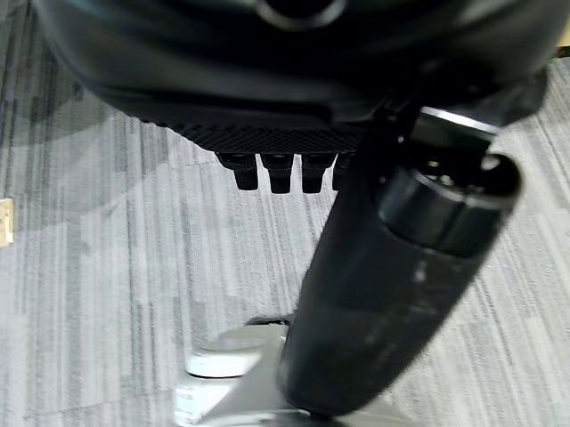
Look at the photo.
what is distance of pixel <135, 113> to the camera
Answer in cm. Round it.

6 centimeters

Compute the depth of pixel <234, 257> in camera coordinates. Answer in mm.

621 millimeters

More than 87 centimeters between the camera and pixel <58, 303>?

no

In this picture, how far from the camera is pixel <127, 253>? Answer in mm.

612 millimeters

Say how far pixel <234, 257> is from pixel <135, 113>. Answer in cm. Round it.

58 centimeters

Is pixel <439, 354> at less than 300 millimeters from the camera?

no

